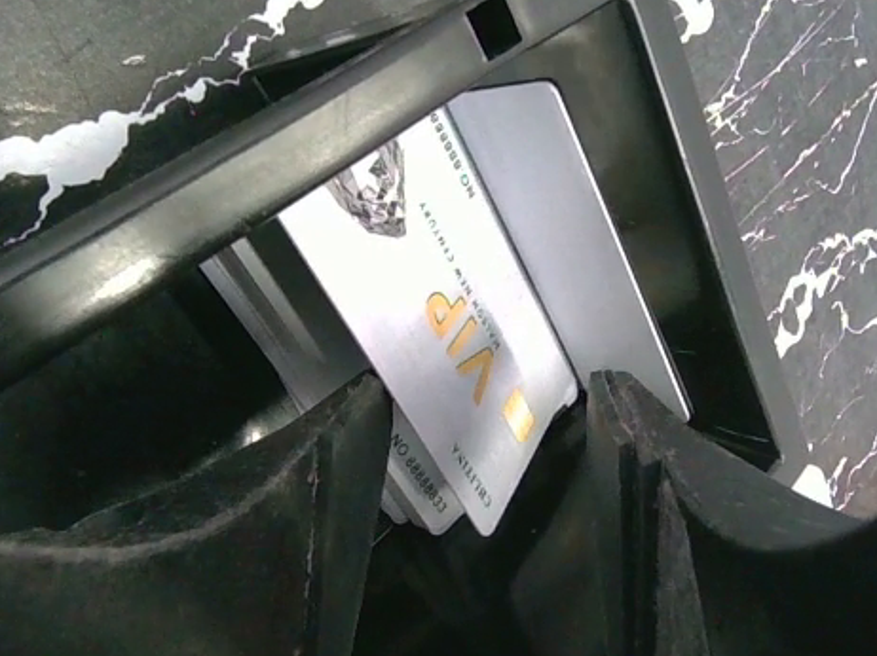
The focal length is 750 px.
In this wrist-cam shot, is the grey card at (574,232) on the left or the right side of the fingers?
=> From what I can see, right.
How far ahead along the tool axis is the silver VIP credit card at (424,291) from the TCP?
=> 1.6 cm in the pointing direction.
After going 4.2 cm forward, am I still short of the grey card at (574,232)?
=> no
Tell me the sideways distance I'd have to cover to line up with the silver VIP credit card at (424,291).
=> Around 1.3 cm left.
